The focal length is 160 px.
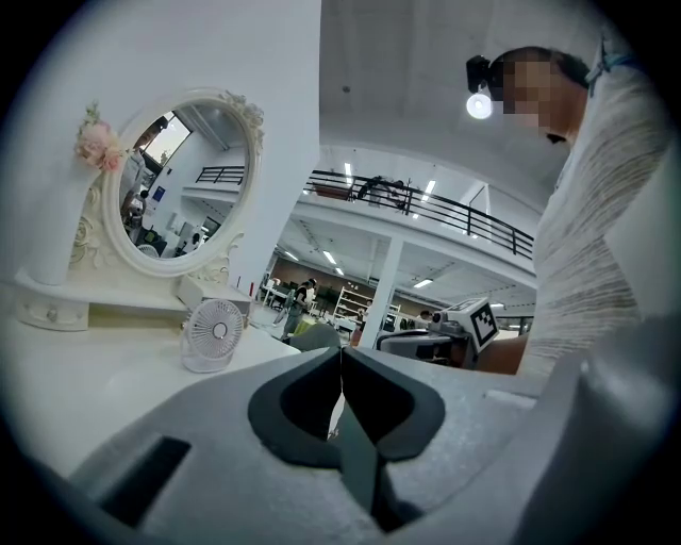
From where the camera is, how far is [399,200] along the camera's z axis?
10.147 feet

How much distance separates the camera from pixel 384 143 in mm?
3289

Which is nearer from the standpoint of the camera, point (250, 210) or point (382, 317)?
point (250, 210)

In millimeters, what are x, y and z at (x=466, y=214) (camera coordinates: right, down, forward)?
(2862, -1270, 3033)

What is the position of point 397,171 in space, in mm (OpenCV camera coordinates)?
(1590, -2787, 4025)

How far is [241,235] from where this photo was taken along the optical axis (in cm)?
65.6

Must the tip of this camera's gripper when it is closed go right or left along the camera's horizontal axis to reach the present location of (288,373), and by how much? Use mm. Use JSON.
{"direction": "left", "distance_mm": 34}

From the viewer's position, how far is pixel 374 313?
102.13 inches

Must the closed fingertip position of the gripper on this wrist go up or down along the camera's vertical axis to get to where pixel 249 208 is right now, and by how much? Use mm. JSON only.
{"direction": "up", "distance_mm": 332}

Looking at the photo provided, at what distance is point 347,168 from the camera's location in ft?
14.394

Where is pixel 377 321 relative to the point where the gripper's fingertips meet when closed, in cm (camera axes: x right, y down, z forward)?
(58.3, 80.8, 243.9)

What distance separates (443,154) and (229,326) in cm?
480.2

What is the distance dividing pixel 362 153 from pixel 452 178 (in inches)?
102.67

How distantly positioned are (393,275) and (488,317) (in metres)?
2.568

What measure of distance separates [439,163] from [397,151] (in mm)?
1111

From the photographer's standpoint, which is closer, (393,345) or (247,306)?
(393,345)

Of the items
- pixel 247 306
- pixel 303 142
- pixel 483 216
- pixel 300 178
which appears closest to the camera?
pixel 247 306

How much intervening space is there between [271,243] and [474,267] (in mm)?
3649

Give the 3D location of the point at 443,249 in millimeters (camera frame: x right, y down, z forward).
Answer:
(1873, -374, 2665)

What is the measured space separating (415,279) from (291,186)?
178.36 inches

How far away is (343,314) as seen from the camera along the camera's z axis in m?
5.480

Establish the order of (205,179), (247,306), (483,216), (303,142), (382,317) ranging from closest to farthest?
(247,306)
(303,142)
(382,317)
(483,216)
(205,179)

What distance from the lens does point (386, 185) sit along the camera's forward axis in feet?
10.636

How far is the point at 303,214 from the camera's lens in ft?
10.427

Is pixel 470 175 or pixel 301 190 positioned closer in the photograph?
pixel 301 190

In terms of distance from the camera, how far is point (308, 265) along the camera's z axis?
567.5 cm

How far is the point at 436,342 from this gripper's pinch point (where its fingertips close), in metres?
0.162
